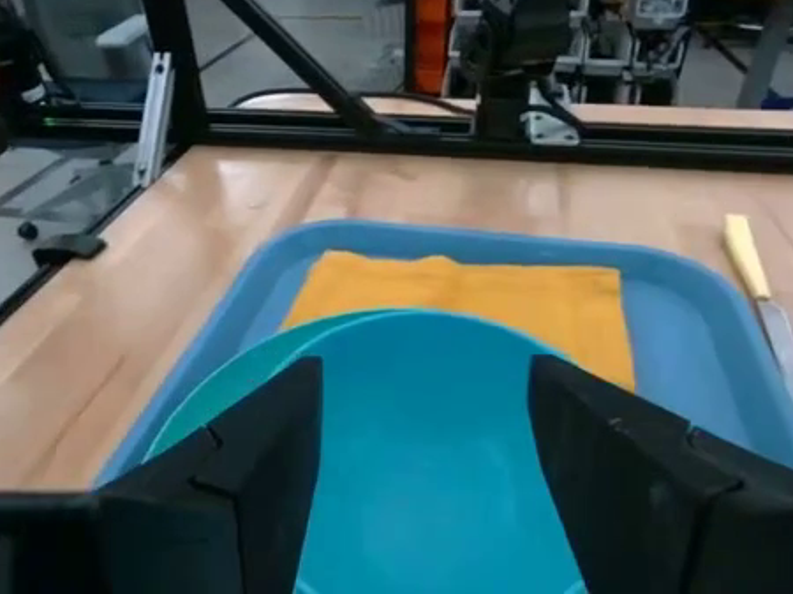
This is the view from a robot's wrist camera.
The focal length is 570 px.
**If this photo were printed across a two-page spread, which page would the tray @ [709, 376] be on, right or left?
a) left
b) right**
b) right

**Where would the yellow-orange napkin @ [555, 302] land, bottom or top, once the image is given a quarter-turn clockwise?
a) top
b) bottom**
b) bottom

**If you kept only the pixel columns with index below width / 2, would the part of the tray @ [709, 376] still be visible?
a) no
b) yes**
a) no

